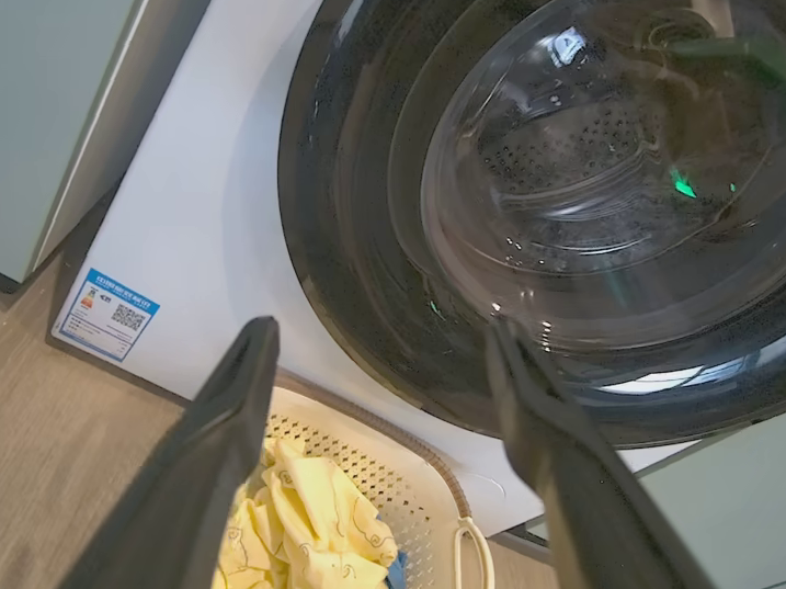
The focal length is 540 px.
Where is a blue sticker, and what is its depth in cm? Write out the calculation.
Pixel: (110, 312)
Edges: (75, 301), (139, 335)
Apparent size = √((139 − 75)² + (335 − 301)²) = 72 px
Physical size ≈ 6.6 cm
Depth = focal length × physical size ÷ apparent size = 540 × 6.6 ÷ 72 = 49.5 cm
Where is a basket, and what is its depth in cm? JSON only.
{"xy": [398, 471], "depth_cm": 57.8}
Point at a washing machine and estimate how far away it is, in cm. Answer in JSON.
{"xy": [651, 109], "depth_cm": 36.2}
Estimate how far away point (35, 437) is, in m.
0.497
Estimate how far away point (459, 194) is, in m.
0.403
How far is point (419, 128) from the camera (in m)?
0.355
